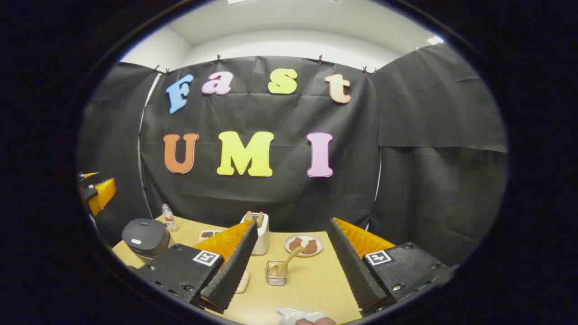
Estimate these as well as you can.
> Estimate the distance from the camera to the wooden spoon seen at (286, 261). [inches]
14.7
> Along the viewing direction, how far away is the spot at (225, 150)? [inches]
33.7
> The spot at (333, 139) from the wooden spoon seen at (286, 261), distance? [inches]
31.6
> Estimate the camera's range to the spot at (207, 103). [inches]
31.6
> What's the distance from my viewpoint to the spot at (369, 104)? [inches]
34.9
